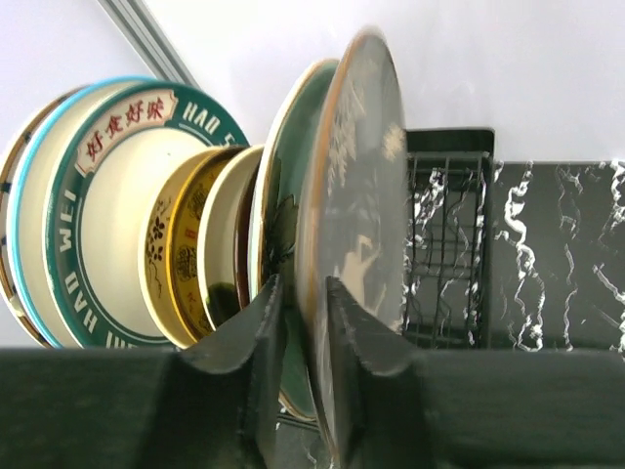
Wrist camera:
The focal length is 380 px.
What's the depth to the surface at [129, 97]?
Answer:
It's 21.9 cm away.
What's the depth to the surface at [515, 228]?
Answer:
It's 50.3 cm away.
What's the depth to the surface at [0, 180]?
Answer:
It's 19.0 cm away.
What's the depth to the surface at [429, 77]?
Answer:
It's 45.1 cm away.
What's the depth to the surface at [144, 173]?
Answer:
It's 24.6 cm away.
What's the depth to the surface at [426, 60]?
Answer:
It's 43.1 cm away.
